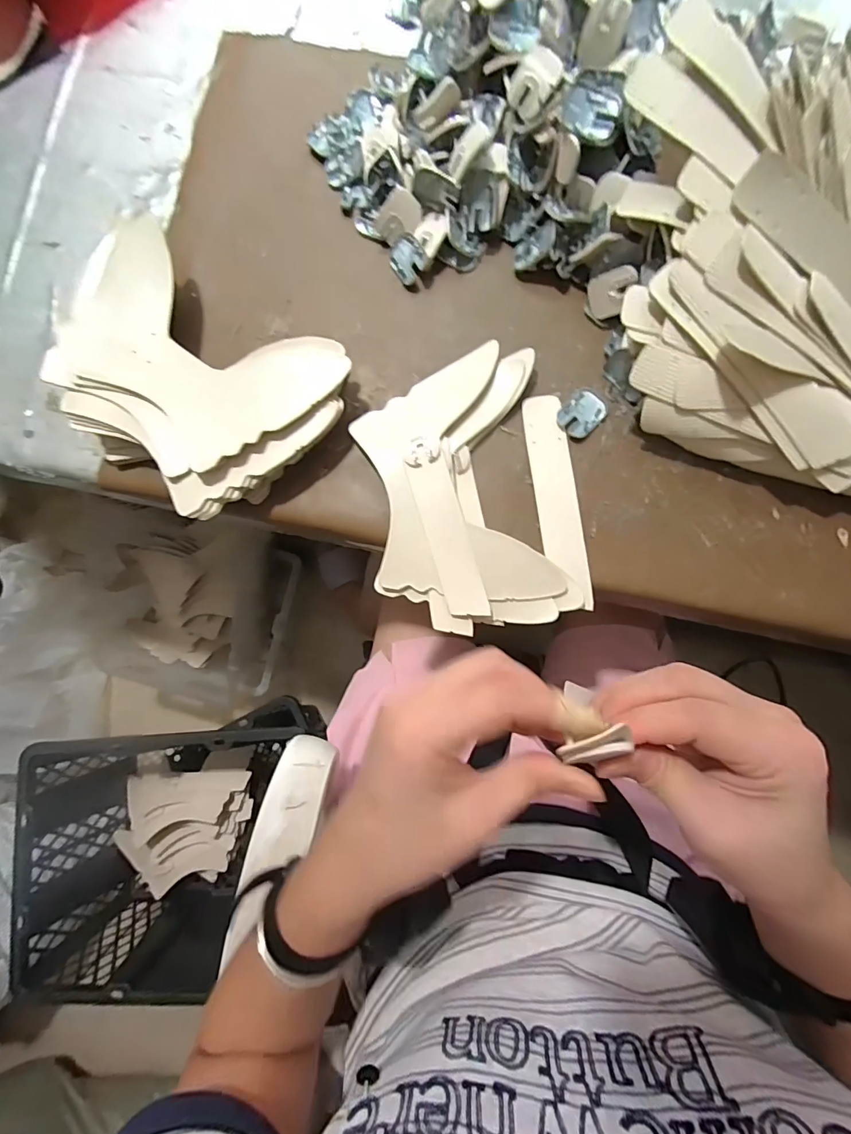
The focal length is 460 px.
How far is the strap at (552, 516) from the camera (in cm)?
36.8
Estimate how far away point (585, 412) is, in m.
0.37
